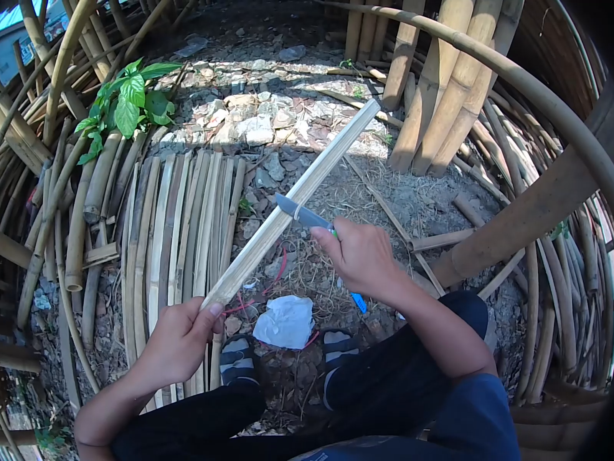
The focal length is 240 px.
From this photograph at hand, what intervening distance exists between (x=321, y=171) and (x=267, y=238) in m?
0.106

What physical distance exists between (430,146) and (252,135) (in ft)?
2.341

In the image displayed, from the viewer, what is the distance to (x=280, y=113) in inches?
37.46

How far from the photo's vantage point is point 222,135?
917 millimetres

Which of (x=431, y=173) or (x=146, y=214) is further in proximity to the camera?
(x=431, y=173)

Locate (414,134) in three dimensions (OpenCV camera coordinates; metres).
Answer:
(0.366, -0.320, 0.690)

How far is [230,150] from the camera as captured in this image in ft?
2.975

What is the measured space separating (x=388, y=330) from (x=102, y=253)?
3.140ft

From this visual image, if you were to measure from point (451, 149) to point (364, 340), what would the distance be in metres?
0.749

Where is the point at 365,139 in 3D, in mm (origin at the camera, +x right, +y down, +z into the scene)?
(266, -405, 979)

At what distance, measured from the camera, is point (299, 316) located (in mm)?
646

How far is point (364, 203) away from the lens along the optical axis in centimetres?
82.0

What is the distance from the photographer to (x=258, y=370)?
1.935 feet

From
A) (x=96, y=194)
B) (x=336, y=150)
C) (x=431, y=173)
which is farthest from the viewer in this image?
(x=431, y=173)

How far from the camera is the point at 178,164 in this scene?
0.734m

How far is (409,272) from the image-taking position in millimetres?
643

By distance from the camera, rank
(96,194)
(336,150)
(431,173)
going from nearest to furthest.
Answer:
(336,150)
(96,194)
(431,173)

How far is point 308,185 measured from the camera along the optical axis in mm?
283

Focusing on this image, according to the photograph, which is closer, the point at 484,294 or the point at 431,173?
the point at 484,294

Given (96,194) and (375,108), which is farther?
(96,194)

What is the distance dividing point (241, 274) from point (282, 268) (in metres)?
0.446

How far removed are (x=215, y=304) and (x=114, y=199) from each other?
0.807m

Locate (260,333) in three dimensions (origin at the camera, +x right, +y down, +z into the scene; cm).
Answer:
(-12.7, 28.6, 60.5)
